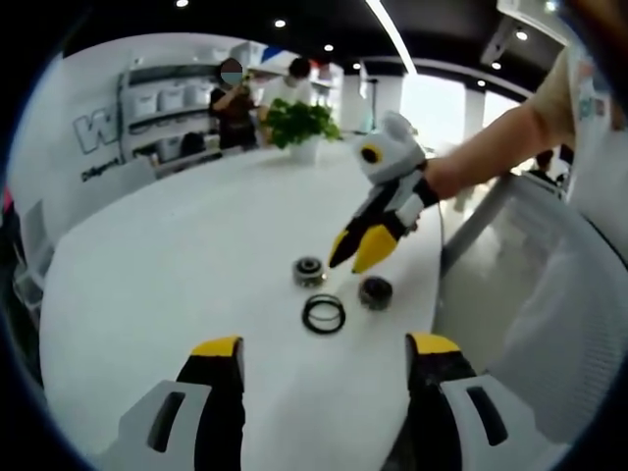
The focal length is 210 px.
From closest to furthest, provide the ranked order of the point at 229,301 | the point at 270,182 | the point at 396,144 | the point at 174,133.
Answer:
the point at 396,144
the point at 229,301
the point at 270,182
the point at 174,133

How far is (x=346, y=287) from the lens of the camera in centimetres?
26.2

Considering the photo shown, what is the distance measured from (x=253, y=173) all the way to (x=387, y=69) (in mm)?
5472

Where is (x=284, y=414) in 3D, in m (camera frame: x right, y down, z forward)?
(-0.031, 0.143, 0.128)

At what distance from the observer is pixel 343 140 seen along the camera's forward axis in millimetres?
1809

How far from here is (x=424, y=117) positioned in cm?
398.3

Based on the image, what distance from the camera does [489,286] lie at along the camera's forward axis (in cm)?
129.2

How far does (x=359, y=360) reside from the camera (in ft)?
0.577

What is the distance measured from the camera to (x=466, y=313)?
1110mm

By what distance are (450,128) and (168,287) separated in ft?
18.466

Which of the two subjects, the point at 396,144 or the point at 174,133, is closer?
the point at 396,144

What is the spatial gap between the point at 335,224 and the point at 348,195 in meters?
0.166

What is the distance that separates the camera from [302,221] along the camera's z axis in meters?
0.408

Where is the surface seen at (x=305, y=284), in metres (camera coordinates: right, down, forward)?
(-0.020, 0.052, 0.256)

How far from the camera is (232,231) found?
373 mm

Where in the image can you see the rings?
[323, 314]

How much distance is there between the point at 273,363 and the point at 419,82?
5.819 meters

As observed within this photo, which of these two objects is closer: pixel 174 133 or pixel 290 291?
pixel 290 291
